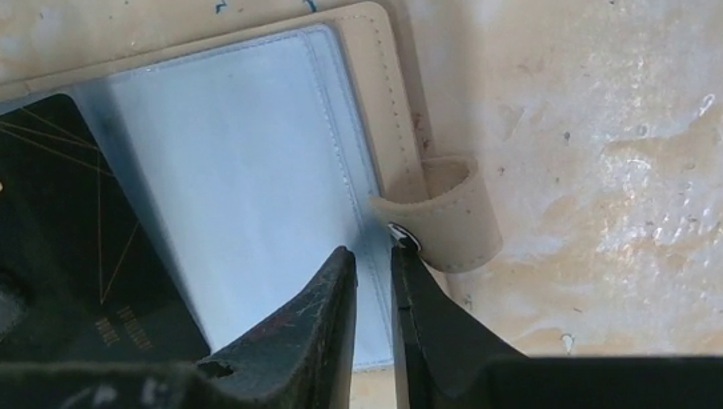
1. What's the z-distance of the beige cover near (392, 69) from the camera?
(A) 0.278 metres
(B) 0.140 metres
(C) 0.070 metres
(B)
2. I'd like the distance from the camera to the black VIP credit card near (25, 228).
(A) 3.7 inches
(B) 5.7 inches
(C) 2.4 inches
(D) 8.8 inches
(B)
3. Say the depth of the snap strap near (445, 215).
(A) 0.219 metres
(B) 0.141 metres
(B)
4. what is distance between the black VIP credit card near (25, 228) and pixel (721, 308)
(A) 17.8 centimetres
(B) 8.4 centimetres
(A)
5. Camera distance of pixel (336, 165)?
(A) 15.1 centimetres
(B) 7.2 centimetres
(A)
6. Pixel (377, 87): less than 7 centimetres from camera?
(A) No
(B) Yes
(A)
